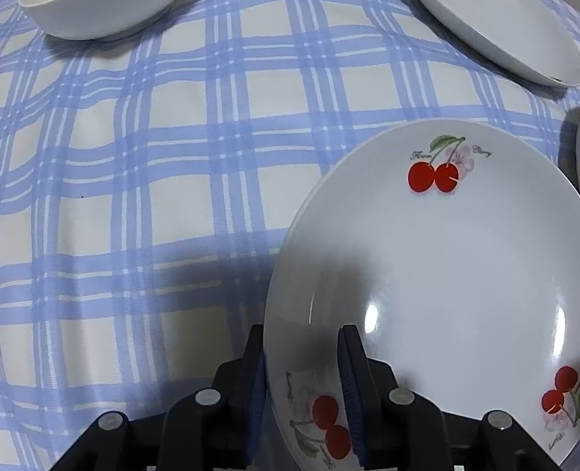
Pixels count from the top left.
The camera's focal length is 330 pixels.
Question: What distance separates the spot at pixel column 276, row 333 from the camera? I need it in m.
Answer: 0.108

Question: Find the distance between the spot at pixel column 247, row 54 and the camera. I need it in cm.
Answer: 15.9

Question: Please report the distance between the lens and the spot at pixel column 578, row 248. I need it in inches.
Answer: 4.9

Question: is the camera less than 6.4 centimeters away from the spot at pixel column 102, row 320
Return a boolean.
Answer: false

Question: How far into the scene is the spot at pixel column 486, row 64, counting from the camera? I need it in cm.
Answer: 16.9

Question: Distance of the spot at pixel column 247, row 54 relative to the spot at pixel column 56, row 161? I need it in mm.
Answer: 116

